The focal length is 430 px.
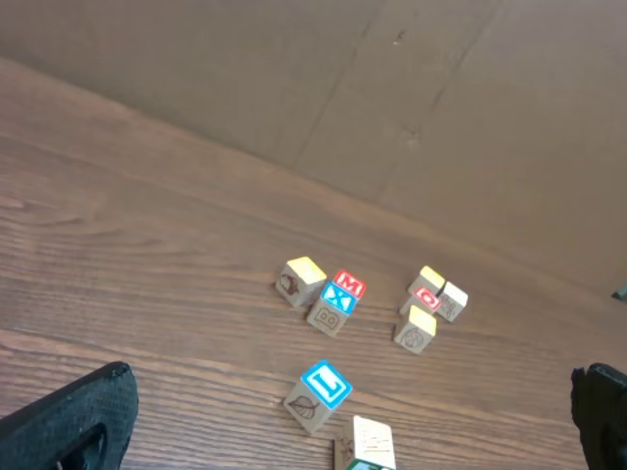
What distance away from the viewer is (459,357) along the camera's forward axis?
0.443 metres

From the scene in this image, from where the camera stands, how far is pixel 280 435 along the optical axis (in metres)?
0.278

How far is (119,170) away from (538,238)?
71.6 cm

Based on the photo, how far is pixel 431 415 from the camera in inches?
13.93

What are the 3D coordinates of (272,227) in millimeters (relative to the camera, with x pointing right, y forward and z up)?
(-44, 479, 8)

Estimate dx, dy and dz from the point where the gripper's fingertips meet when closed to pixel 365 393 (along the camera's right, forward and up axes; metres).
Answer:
(0.035, 0.245, -0.094)

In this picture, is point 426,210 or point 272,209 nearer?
point 272,209

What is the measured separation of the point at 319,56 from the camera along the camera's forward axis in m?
0.553

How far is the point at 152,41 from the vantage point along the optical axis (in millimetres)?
525

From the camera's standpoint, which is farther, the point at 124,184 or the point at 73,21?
the point at 73,21

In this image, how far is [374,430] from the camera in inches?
10.92

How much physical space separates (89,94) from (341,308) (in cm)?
40.5

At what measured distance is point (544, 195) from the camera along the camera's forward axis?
0.722m

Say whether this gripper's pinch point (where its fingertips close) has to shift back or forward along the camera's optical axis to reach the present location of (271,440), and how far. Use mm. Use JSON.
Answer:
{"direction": "forward", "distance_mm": 178}

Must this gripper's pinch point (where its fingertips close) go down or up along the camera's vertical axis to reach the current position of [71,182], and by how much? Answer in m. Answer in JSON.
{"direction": "up", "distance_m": 0.080}

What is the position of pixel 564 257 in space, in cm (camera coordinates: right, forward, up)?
(51.0, 81.6, -4.6)

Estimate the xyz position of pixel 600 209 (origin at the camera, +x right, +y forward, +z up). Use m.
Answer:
(0.543, 0.755, 0.048)

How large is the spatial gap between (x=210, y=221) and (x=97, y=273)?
134 millimetres

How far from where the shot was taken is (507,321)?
56.6 centimetres

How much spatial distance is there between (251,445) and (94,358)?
0.109 m

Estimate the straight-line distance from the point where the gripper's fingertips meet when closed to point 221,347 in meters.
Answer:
0.235

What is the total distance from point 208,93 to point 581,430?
0.566m

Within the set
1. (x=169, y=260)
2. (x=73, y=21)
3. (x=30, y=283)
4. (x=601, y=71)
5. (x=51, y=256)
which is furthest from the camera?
(x=601, y=71)

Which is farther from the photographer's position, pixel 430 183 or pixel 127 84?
pixel 430 183

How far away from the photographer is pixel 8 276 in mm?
286

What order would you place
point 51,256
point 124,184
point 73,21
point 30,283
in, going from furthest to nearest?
point 73,21 > point 124,184 > point 51,256 > point 30,283

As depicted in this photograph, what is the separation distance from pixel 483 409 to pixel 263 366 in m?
0.224
